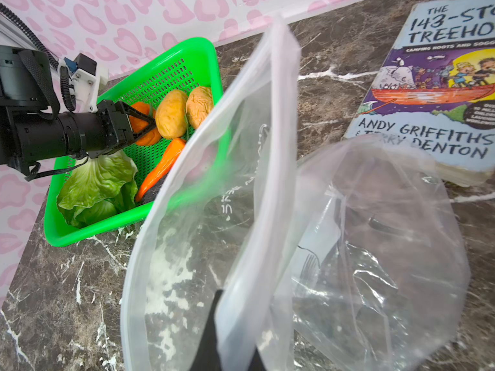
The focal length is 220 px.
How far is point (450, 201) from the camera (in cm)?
22.4
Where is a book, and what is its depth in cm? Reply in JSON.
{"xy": [445, 99], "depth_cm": 23.1}
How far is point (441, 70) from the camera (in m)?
0.24
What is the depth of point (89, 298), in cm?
41.4
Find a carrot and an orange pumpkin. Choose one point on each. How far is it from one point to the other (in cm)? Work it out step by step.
Carrot: at (174, 147), depth: about 37.5 cm
Orange pumpkin: at (138, 127), depth: about 38.2 cm
Gap across the image: about 7.4 cm
Depth gap = 38.2 - 37.5 = 0.7 cm
Total distance = sqrt(gap across the image^2 + depth gap^2) = sqrt(7.4^2 + 0.7^2) = 7.4 cm
